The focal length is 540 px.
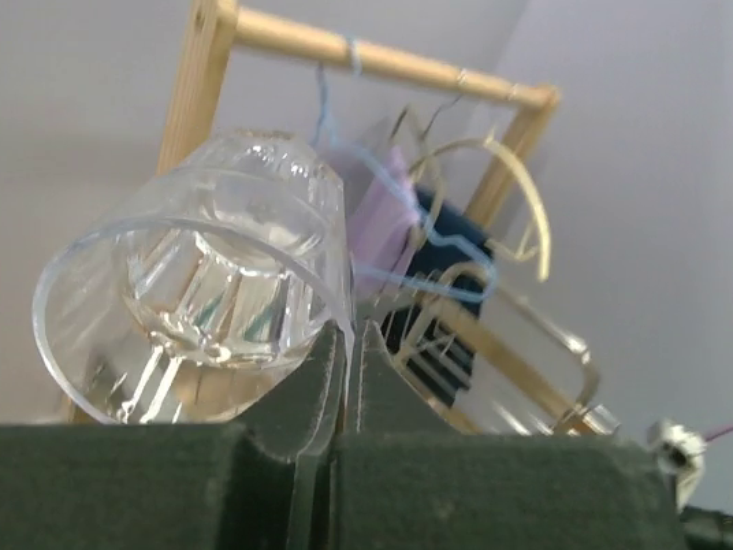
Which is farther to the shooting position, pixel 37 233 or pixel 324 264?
pixel 37 233

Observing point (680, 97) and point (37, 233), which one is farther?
point (680, 97)

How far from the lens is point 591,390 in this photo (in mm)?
502

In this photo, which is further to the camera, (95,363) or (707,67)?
(707,67)

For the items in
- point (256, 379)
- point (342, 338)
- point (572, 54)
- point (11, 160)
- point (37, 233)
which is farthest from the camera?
point (572, 54)

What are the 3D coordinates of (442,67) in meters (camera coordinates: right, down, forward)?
(0.083, -0.225, 0.575)

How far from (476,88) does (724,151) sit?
36.7 centimetres

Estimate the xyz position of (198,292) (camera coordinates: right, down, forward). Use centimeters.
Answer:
(-5.4, 0.5, 17.3)

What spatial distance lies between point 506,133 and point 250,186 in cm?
72.5

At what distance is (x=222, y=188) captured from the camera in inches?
5.57

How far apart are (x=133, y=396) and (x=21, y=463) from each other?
0.13 m

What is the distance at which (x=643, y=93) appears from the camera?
75.8 centimetres

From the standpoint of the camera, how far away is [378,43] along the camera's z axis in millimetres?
688

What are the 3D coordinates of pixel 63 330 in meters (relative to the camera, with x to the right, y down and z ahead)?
(-0.077, 0.014, 0.138)

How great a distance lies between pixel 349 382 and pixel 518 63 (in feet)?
2.96

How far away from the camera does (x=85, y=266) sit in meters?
0.14

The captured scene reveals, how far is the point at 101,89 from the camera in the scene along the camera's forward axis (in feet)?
1.65

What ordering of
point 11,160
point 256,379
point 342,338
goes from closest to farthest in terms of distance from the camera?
point 342,338, point 256,379, point 11,160

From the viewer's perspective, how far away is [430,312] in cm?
62.3

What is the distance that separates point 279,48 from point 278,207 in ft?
1.11

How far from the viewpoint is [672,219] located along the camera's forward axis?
76.0 cm

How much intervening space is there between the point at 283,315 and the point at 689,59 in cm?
77.4

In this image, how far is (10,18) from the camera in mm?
426
